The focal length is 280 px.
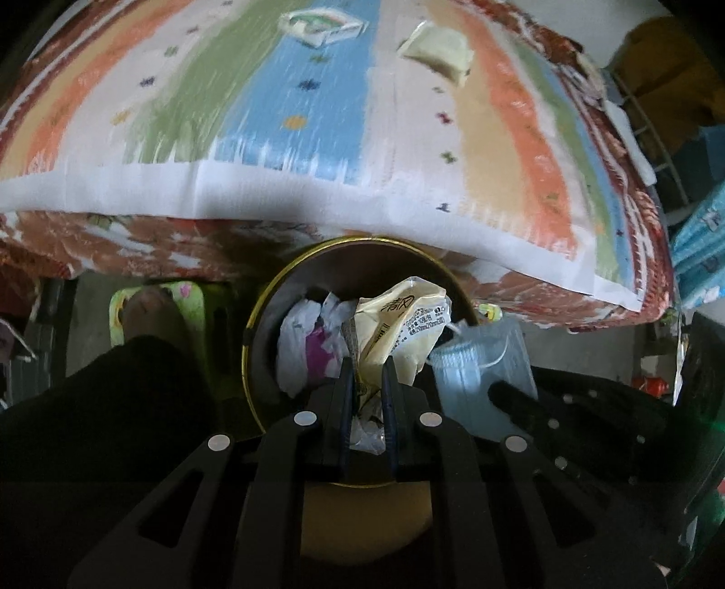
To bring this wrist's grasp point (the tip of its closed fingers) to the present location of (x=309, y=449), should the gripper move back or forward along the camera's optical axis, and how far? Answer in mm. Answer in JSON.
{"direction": "back", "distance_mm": 61}

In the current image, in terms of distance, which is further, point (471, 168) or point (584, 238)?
point (584, 238)

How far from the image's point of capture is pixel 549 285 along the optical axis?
1.072 ft

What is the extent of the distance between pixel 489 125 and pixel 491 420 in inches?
12.99

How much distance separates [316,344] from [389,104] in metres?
0.328

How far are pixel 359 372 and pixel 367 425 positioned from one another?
27 mm

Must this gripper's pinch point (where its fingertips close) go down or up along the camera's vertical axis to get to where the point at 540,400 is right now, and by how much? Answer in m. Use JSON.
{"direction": "down", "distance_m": 0.023}

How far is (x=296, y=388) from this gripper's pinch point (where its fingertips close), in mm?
281

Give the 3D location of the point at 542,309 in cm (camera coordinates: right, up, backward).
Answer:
(32.6, -1.9, -44.3)

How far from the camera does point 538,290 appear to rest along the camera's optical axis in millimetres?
345

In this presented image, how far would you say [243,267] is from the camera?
0.360 metres

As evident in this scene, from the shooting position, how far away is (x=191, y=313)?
1.372ft

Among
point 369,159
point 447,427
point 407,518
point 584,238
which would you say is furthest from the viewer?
point 584,238

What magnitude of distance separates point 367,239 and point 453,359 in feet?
0.466

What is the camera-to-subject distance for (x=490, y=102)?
0.298 meters

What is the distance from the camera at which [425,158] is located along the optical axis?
0.742 feet

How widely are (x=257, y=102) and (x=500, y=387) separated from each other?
0.290 meters

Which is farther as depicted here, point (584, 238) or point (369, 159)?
point (584, 238)

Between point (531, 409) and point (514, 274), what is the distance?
228 mm

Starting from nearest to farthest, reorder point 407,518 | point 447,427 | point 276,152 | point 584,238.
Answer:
point 447,427 < point 276,152 < point 407,518 < point 584,238

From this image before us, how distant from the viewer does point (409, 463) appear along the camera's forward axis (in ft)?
0.205

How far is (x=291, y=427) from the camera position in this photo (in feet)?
0.240

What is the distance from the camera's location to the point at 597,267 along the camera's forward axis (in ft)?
1.079

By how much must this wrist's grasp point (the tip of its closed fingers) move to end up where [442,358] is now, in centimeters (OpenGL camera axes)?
(4.6, -0.1, -3.1)

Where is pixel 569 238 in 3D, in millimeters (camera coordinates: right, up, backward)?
(278, 83, -301)

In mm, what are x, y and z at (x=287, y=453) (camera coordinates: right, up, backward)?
(-20, -40, -62)
